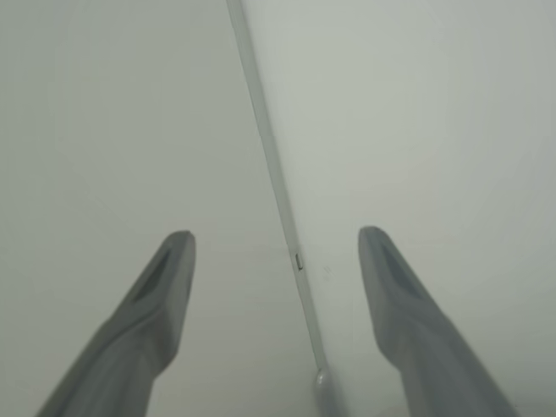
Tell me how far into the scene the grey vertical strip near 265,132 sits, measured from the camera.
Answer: 61.3 cm
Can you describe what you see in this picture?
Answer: I see two grey gripper fingers in front of a plain pale surface, with a thin grey strip running down it at a slight slant, a small dark mark on the strip, and a rounded greyish shape at its lower end.
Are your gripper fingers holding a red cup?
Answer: No, there is nothing between my gripper fingers that looks like a red cup.
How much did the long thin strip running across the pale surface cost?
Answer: I can't tell what the strip cost from this photo.
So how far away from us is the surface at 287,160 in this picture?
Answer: 64.2 cm
